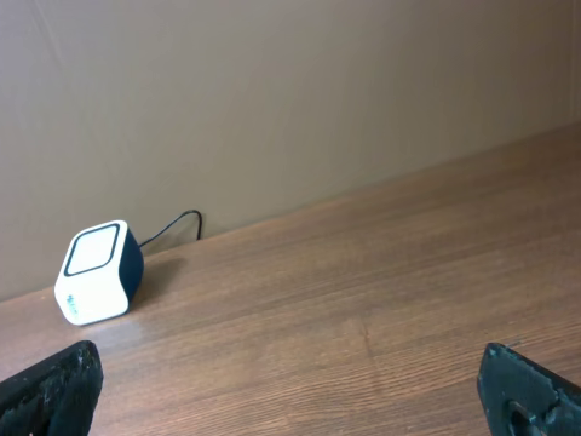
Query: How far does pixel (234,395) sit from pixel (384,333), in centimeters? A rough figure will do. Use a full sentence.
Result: The real-world distance between pixel (384,333) and pixel (234,395) is approximately 14 cm.
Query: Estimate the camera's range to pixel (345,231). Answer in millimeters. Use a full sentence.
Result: Seen from the camera, pixel (345,231) lies at a depth of 529 mm.
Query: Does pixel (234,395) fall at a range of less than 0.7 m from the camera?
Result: yes
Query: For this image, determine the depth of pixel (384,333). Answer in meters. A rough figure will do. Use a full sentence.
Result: Along the camera's viewing axis, pixel (384,333) is 0.35 m out.
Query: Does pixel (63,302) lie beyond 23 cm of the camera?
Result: yes
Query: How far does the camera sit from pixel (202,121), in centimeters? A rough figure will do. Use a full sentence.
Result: The depth of pixel (202,121) is 58 cm.
